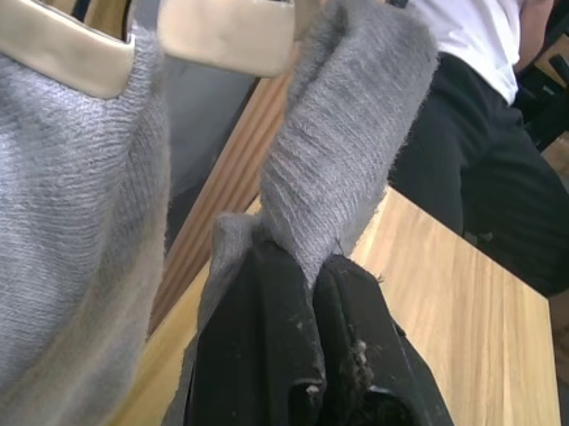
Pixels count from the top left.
From the camera's viewpoint, the closer of the spot at pixel x=539, y=407 and the spot at pixel x=285, y=341 is the spot at pixel x=285, y=341.
From the camera's viewpoint, the closer of the spot at pixel x=488, y=56 and the grey sock already hanging at x=15, y=260 is the grey sock already hanging at x=15, y=260.
From the camera's viewpoint, the closer of the spot at pixel x=407, y=388 and the spot at pixel x=25, y=110 is the spot at pixel x=407, y=388.
From the camera's viewpoint, the closer of the spot at pixel x=395, y=378 and the spot at pixel x=1, y=302 is the spot at pixel x=395, y=378.
The distance from the grey sock already hanging at x=15, y=260 to the spot at pixel x=488, y=56 is 99.1cm.
